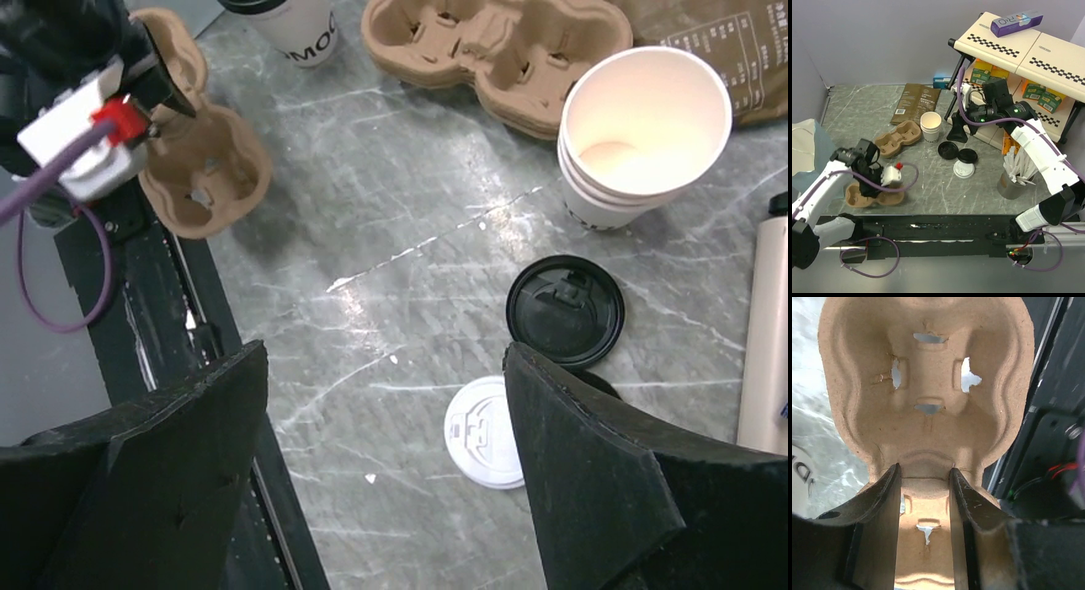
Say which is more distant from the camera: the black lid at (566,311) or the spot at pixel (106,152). The black lid at (566,311).
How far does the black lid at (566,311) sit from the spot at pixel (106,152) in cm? 33.9 centimetres.
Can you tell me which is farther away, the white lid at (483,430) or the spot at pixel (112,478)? The white lid at (483,430).
